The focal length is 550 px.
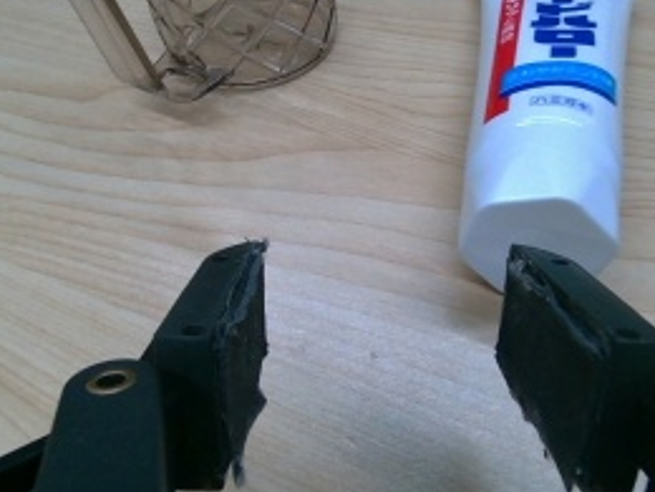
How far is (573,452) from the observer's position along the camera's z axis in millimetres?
76

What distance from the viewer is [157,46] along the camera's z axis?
23.7 centimetres

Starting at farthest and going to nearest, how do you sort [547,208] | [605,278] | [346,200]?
[346,200] → [605,278] → [547,208]

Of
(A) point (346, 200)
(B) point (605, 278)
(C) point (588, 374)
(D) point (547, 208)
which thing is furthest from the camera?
(A) point (346, 200)

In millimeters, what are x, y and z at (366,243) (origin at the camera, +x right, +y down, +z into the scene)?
(12, -1, 164)

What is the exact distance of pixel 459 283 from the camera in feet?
0.500

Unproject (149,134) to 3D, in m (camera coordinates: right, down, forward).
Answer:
(-0.065, -0.041, 0.204)

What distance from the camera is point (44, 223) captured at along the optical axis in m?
0.182

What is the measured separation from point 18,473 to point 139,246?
0.367 ft

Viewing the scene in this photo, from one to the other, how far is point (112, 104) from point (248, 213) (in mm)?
84

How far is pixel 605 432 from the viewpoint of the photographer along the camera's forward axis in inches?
2.87

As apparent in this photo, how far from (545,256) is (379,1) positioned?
0.184 meters

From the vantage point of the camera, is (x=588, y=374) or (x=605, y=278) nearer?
(x=588, y=374)

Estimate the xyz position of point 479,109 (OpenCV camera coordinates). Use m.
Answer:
(0.043, -0.038, 0.153)

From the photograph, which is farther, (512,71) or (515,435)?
(512,71)

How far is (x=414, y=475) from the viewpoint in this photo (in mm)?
123

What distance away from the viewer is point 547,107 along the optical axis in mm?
135

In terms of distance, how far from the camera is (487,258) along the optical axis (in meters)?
0.133

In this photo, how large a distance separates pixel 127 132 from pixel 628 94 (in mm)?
182

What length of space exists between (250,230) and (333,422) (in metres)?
0.067

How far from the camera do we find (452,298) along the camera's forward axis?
0.150m

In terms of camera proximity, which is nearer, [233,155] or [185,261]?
[185,261]

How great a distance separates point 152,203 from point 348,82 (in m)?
0.087
